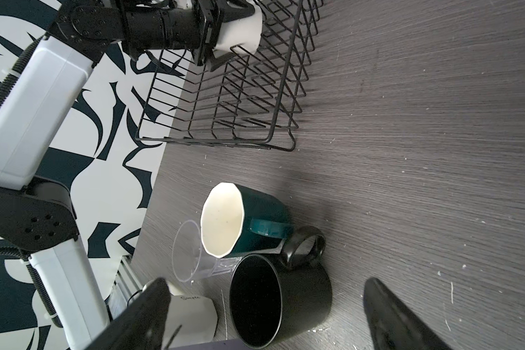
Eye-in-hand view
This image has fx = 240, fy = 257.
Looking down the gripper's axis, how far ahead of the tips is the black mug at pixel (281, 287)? about 91mm
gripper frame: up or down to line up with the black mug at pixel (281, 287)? down
